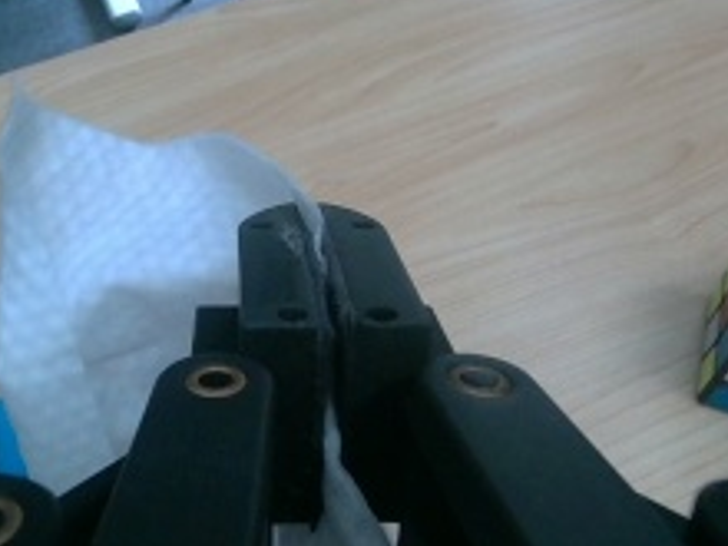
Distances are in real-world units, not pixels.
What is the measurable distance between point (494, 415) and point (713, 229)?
12.78 inches

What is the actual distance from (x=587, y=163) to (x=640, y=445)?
0.494ft

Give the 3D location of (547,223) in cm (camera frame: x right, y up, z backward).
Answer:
(8.5, 2.4, -35.9)

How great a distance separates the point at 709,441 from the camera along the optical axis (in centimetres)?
29.5

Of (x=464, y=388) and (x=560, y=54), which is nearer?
(x=464, y=388)

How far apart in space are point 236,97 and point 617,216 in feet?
0.705

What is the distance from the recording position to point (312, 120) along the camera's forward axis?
405 mm

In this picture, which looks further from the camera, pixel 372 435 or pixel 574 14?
pixel 574 14

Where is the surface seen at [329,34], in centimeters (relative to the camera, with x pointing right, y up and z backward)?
(-2.3, 15.2, -45.5)

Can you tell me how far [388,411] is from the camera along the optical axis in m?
0.083

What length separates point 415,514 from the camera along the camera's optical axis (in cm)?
8.0

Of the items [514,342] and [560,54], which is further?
[560,54]

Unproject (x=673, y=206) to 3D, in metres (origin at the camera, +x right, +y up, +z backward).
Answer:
(0.143, 0.032, -0.367)

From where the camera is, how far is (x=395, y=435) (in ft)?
0.273

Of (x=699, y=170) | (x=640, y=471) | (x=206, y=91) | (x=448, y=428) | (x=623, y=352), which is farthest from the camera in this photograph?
(x=206, y=91)

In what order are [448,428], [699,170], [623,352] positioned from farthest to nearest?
[699,170]
[623,352]
[448,428]

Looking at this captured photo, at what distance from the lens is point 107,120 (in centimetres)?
40.6

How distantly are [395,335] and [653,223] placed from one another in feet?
1.015

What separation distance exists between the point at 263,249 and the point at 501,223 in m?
0.275

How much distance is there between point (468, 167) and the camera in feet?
1.257

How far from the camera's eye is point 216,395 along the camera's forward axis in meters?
0.069

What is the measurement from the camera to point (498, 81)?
425 millimetres

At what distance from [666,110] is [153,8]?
1363mm
